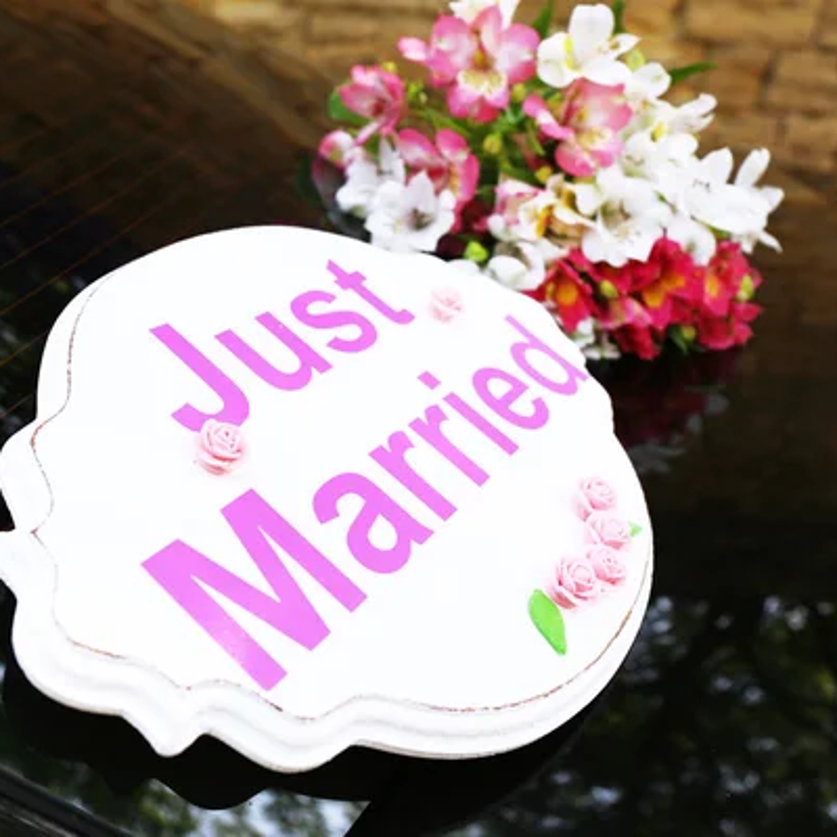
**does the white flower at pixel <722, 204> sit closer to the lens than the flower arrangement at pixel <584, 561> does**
nope

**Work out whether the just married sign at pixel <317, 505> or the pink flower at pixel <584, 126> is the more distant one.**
the pink flower

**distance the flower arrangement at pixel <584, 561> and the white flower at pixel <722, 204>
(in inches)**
11.1 in

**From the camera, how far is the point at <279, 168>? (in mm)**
944 mm

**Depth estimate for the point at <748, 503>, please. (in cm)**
81.8 cm

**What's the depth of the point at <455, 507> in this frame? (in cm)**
71.3 cm

